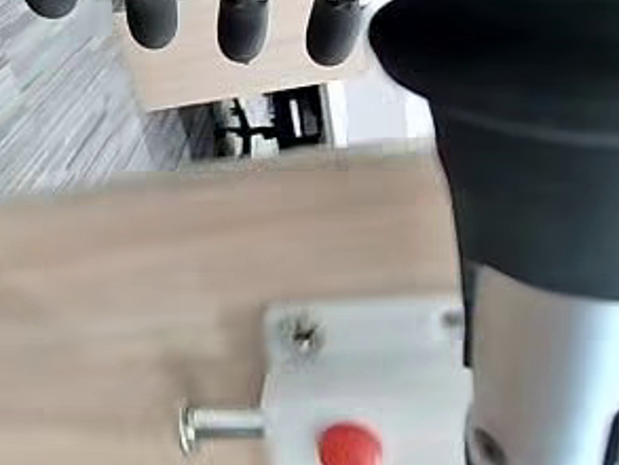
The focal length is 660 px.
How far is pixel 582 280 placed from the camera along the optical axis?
7.2 cm

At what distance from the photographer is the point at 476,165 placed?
0.238ft

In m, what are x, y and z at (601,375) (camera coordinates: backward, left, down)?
(-0.077, -0.030, 0.015)

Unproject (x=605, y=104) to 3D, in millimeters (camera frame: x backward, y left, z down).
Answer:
(-61, -25, -11)

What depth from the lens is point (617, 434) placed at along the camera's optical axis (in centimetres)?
8.2

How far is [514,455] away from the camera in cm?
8.7

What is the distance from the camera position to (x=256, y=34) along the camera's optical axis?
189 mm

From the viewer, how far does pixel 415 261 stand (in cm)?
12.8

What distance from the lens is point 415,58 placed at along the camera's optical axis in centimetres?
6.9

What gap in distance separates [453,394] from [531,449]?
0.117ft

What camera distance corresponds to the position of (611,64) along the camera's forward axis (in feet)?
0.20

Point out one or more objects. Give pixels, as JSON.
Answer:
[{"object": "small white latch", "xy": [360, 400]}]
